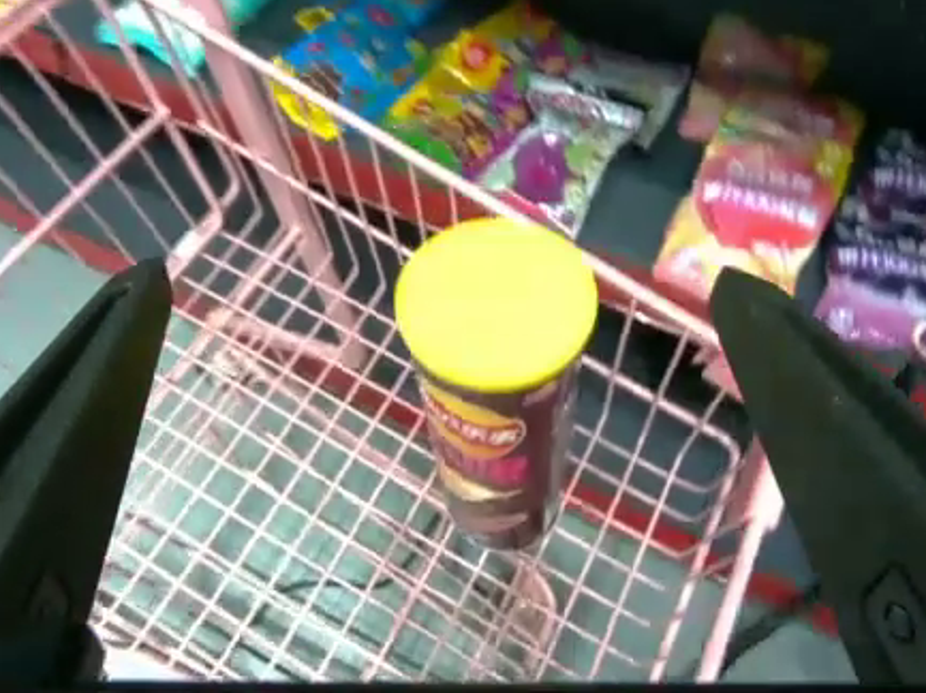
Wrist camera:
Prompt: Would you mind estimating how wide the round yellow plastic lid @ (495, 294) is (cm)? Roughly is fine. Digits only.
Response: 7

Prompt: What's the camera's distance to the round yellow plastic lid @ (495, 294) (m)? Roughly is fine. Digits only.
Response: 0.24

